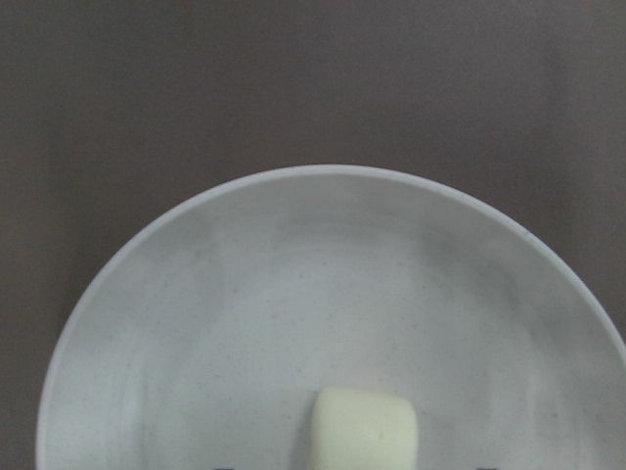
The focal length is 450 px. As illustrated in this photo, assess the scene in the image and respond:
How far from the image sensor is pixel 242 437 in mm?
171

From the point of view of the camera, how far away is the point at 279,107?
6.69 inches

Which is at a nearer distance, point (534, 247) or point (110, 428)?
point (534, 247)

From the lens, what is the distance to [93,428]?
0.518 feet

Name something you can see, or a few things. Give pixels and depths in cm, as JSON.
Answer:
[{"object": "bun", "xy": [363, 430], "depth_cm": 16.0}, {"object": "plate", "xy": [244, 295], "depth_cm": 17.0}]

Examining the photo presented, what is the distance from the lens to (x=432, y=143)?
166mm

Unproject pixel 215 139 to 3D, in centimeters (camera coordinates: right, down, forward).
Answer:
(-3.8, -3.6, 17.2)

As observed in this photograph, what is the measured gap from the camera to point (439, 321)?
6.46 inches

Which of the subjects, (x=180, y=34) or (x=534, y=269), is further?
(x=180, y=34)

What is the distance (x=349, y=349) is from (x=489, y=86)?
0.108 meters

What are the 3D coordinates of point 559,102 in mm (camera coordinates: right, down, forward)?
(88, -47, 161)

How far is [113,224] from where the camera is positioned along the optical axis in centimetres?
17.7

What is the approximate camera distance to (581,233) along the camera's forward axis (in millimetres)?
162

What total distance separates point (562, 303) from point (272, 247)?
98 mm

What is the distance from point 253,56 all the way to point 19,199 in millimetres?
109

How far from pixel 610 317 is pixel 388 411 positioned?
8.7 centimetres

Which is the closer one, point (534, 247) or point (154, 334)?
point (534, 247)

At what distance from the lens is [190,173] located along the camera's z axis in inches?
6.84
